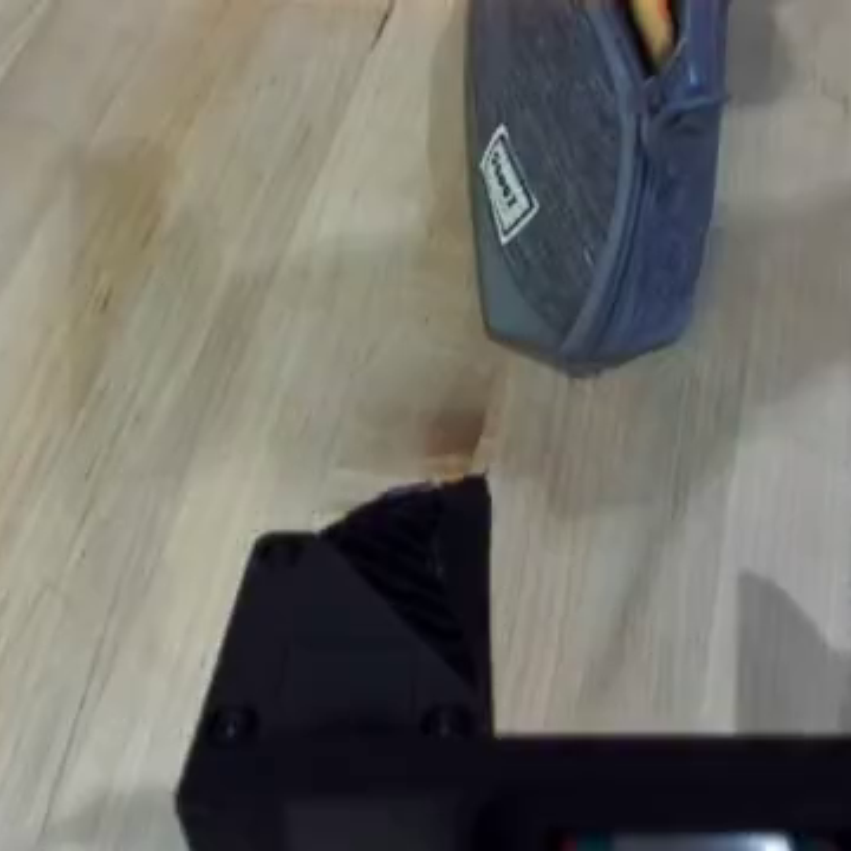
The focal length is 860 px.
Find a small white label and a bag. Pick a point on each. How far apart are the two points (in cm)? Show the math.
Small white label: at (514, 204), depth ≈ 29.6 cm
Bag: at (592, 126), depth ≈ 26.3 cm
Offset in the image plane ≈ 2.7 cm
Depth offset = 29.6 − 26.3 = 3.3 cm
Straight-line distance = √(offset in the image plane² + depth offset²) = √(2.7² + 3.3²) = 4.3 cm
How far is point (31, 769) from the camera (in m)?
0.252
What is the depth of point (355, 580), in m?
0.128
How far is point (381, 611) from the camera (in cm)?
12.1
